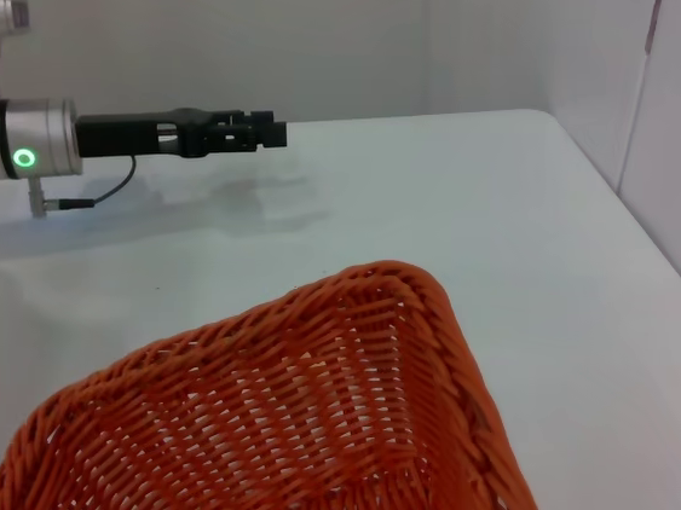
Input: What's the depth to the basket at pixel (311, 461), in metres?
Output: 0.398 m
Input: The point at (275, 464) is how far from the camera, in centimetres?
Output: 39.0 cm
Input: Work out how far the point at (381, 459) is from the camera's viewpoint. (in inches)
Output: 16.1 in
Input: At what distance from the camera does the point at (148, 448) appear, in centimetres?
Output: 36.1 cm
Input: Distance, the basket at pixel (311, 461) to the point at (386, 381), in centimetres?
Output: 6.1 cm
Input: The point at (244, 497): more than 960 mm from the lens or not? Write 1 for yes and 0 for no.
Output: 0
